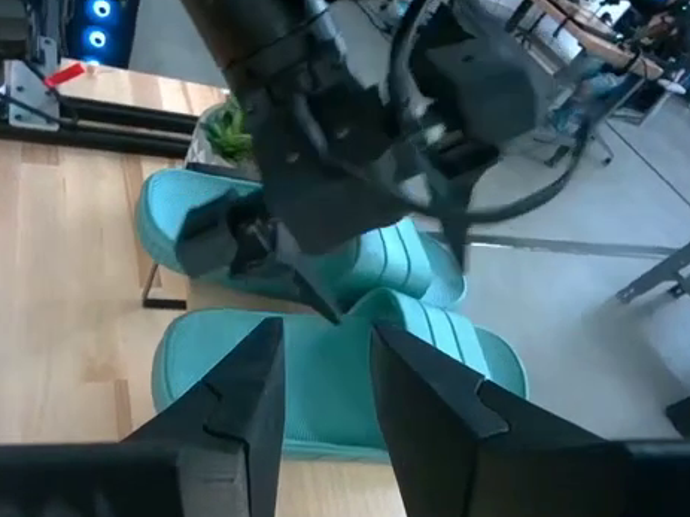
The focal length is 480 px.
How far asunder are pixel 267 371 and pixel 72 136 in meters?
0.561

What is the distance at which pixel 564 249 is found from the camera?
284.7 cm

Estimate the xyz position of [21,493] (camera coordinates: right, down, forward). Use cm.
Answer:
(-2.4, 1.7, 3.3)

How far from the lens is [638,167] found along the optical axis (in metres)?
4.363

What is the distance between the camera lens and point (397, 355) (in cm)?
8.9

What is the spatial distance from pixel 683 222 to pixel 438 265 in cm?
434.3

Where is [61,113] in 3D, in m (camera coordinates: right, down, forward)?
(-0.329, -0.168, 0.528)

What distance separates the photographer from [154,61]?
7.429ft

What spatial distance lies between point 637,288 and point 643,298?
0.495 ft

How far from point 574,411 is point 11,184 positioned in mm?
2077

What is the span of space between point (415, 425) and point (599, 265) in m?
3.154

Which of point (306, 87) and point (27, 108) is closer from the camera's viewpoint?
point (306, 87)

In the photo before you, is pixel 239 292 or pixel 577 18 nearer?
pixel 239 292

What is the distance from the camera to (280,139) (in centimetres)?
21.1

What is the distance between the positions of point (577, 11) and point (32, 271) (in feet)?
11.176

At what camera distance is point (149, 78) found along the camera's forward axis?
2.235ft

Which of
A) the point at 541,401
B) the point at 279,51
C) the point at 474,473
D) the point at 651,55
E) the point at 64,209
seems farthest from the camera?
the point at 651,55

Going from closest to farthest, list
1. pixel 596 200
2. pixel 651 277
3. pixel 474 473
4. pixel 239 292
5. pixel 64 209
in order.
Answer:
pixel 474 473 < pixel 239 292 < pixel 64 209 < pixel 651 277 < pixel 596 200

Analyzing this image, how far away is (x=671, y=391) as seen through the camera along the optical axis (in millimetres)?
2384

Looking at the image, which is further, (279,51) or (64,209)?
(64,209)

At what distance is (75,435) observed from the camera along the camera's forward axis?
0.353 m

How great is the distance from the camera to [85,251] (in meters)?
0.457

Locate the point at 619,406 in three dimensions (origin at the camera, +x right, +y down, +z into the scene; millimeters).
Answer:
(1129, 613, 2140)
